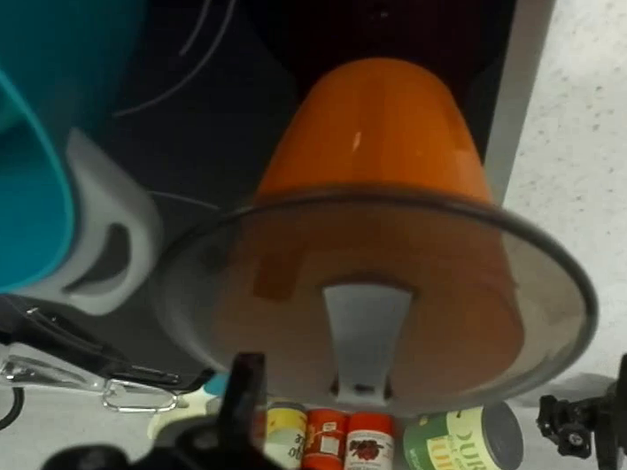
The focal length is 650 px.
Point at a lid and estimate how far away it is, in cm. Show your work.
Position in the image: (410, 302)
Edges: (155, 275), (595, 321)
Size in pixels = √((595 − 155)² + (321 − 275)²) = 442 px
True size ≈ 10.5 cm
Depth = focal length × true size / size in pixels = 650 × 10.5 / 442 = 15.4 cm
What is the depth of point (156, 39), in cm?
19.5
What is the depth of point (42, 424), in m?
0.488
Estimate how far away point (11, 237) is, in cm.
17.1
